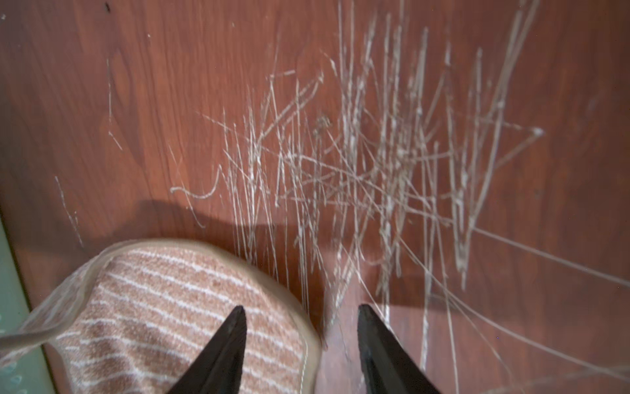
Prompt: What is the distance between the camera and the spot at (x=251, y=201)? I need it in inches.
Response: 4.4

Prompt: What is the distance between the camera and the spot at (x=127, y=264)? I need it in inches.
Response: 5.4

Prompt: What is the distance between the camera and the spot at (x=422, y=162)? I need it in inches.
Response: 3.3

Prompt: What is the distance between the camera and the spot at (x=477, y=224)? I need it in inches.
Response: 3.2

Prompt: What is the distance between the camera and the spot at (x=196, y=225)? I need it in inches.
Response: 4.9

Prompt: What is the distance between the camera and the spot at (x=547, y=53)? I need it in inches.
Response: 2.7

